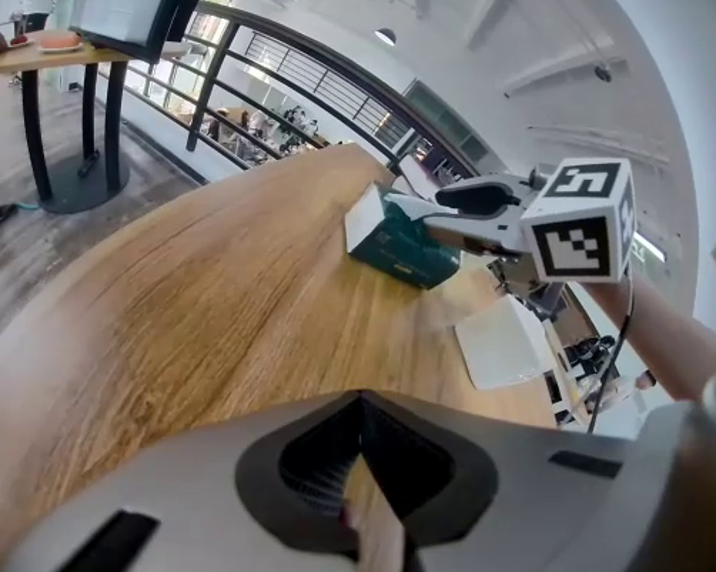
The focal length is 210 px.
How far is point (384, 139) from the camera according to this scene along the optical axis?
193.05 inches

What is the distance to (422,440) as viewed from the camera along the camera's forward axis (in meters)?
0.059

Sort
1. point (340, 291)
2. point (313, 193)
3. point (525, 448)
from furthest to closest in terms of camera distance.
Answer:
point (313, 193), point (340, 291), point (525, 448)

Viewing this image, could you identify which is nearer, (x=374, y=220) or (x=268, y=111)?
(x=374, y=220)

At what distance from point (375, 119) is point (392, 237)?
20.140 feet

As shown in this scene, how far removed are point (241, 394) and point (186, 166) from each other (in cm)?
151.5

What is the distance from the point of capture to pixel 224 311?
0.142 meters

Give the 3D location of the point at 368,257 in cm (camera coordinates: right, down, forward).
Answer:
(1.3, -3.6, 26.8)

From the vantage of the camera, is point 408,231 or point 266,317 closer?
point 266,317

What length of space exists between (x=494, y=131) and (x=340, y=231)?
21.658 feet

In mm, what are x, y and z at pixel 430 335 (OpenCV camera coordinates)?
(100, 70, 286)

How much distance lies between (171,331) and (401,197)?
24.9 centimetres

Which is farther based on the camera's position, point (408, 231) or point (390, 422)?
point (408, 231)

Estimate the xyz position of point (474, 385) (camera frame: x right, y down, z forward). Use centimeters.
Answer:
(17.6, 15.2, 28.6)

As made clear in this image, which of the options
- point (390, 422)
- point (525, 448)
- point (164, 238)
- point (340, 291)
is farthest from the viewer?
point (340, 291)

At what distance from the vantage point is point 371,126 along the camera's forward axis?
4.809m

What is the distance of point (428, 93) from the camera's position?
424.6 centimetres

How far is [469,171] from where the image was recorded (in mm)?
846

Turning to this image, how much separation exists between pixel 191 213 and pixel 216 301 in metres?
0.093

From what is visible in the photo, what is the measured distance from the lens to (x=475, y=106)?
4.001 metres

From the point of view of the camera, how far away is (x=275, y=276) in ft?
0.615

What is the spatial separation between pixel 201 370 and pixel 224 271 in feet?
0.259

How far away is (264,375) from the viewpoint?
0.136 metres
